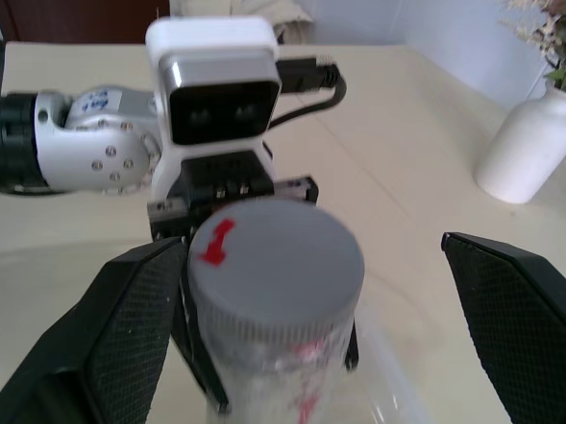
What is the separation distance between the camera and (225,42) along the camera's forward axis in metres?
0.134

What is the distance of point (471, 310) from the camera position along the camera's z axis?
90 millimetres

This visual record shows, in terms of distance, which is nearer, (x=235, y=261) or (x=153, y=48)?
(x=235, y=261)

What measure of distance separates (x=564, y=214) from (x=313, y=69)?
472mm

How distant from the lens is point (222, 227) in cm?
11.3

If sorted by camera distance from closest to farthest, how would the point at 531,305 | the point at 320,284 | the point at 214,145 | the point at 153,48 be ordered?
the point at 531,305, the point at 320,284, the point at 153,48, the point at 214,145

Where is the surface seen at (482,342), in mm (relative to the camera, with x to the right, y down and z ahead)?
(44, 29, 84)

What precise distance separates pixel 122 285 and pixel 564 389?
0.076 metres

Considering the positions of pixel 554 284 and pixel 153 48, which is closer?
pixel 554 284

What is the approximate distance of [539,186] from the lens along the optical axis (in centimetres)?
47.4

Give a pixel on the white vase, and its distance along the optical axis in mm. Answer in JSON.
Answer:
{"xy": [529, 146], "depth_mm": 443}

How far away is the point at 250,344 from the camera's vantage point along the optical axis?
0.096 meters

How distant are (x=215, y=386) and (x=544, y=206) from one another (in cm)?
52.0

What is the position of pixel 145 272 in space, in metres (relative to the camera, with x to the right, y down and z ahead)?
(-0.027, 0.012, 0.076)

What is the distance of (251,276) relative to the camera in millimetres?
100

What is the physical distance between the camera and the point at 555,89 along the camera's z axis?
420mm

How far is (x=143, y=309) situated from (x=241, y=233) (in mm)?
42

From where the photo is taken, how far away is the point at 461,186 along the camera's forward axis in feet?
1.612
